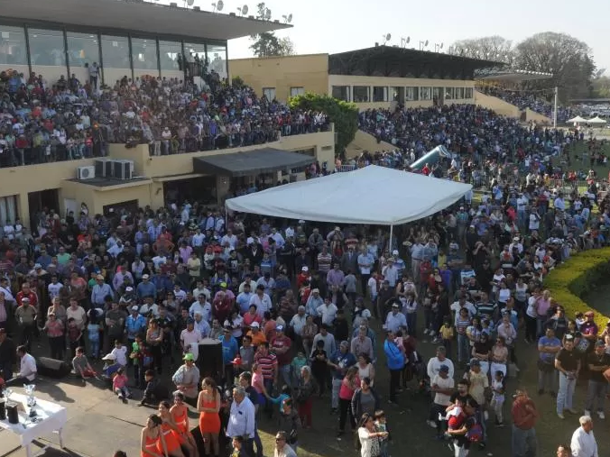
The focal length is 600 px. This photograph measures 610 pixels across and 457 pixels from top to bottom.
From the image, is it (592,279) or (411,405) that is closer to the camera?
(411,405)

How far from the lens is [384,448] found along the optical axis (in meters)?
6.82

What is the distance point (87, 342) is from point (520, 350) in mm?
8075

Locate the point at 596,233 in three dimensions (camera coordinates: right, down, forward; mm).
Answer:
(8144, 118, 16919)

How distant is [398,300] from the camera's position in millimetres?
11241

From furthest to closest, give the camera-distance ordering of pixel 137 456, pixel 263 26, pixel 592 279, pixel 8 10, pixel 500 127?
pixel 500 127 → pixel 263 26 → pixel 8 10 → pixel 592 279 → pixel 137 456

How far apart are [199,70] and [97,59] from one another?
19.6ft

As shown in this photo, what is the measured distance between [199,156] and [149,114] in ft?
11.2

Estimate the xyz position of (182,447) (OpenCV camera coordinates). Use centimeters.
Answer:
(-145, 259, 715)

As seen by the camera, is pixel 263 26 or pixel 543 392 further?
pixel 263 26

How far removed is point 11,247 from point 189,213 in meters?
5.41

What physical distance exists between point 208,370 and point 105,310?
2.86 meters

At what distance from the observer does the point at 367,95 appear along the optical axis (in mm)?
43427

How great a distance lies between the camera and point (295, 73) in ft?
129

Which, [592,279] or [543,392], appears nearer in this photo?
[543,392]

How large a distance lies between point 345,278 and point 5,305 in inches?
249

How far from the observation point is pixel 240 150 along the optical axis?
944 inches

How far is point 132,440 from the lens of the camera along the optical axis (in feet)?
25.2

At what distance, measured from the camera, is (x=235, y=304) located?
10.8 metres

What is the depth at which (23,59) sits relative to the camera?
73.4ft

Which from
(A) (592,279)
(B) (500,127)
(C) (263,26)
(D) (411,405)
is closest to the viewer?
(D) (411,405)

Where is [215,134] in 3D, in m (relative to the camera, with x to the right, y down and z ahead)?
(-3.54, -3.70, 23.44)

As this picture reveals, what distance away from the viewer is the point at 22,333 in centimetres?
1043
